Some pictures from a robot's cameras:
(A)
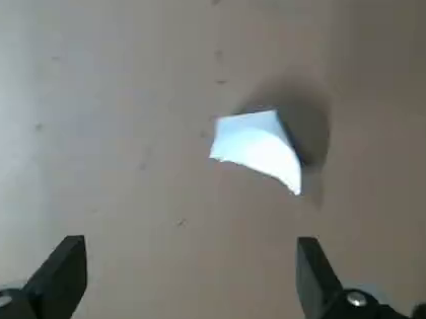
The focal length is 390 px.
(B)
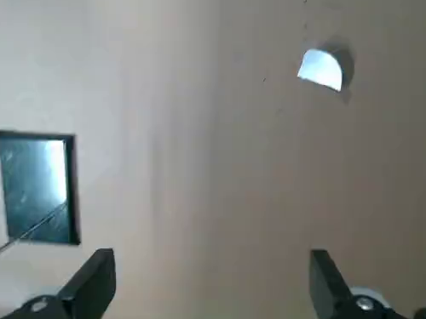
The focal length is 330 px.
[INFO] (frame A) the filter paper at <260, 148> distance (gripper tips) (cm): 13.1
